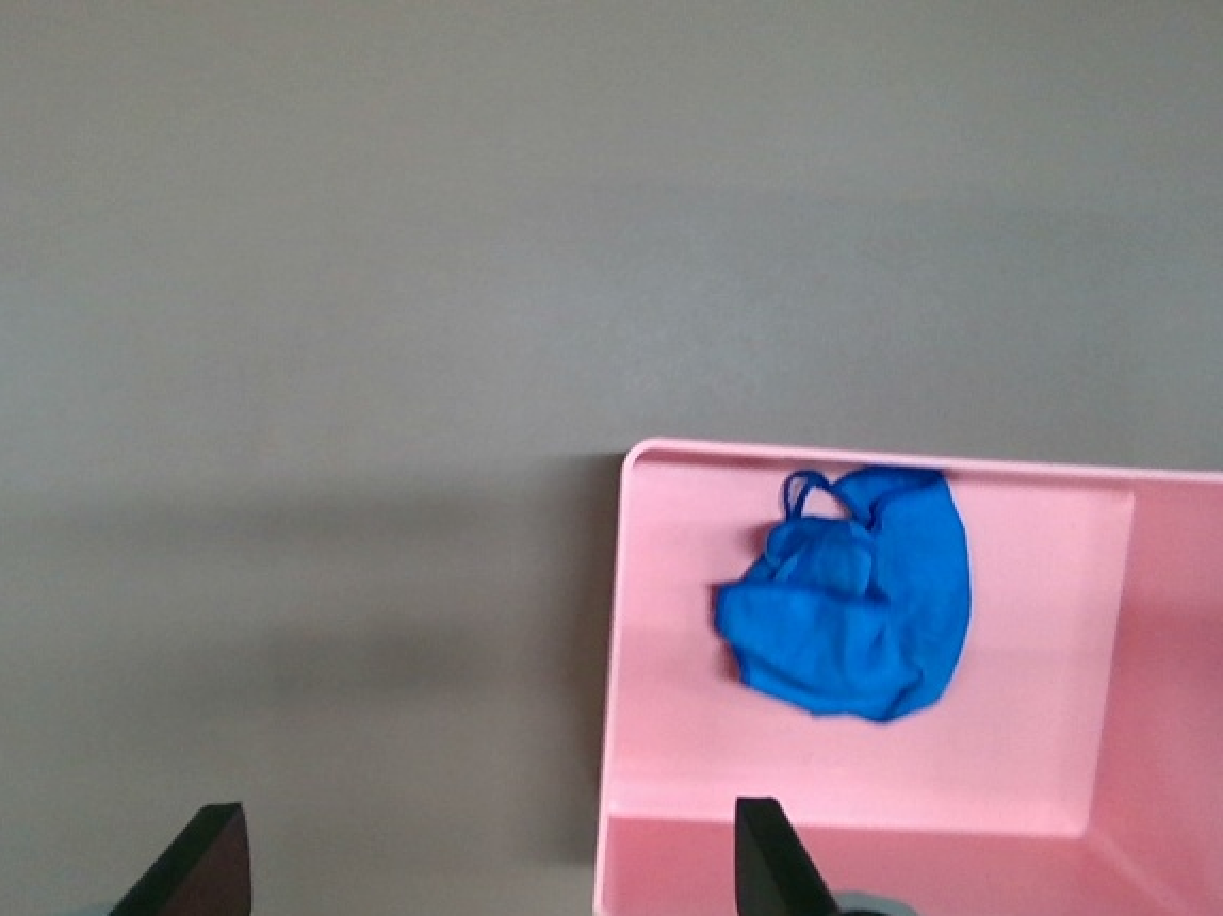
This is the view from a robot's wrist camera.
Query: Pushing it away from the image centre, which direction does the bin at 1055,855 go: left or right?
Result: right
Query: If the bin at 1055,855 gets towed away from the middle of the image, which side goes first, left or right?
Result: right
